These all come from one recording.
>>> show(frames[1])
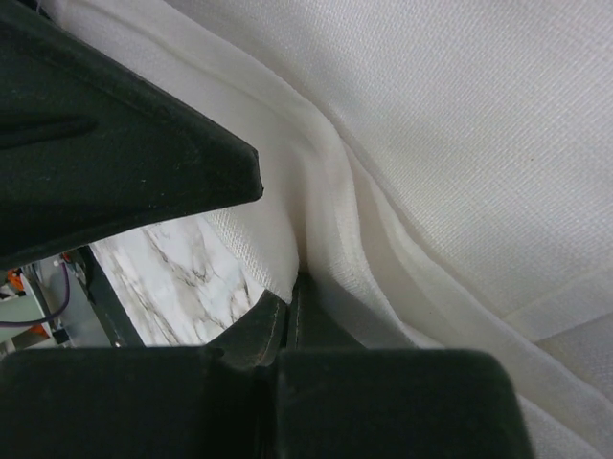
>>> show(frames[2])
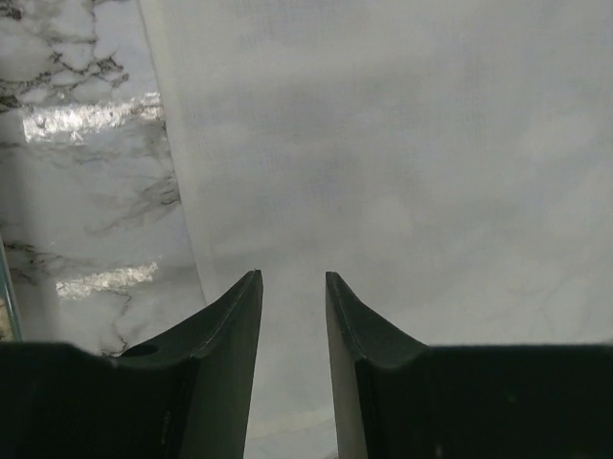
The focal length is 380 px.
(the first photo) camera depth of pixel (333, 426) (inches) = 1.2
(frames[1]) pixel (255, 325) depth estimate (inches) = 3.6
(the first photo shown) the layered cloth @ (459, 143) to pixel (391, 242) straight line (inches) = 1.4
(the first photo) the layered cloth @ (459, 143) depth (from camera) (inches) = 3.7
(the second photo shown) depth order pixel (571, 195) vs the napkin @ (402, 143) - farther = pixel (571, 195)
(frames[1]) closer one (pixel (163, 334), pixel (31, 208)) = pixel (31, 208)
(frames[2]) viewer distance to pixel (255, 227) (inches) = 7.6
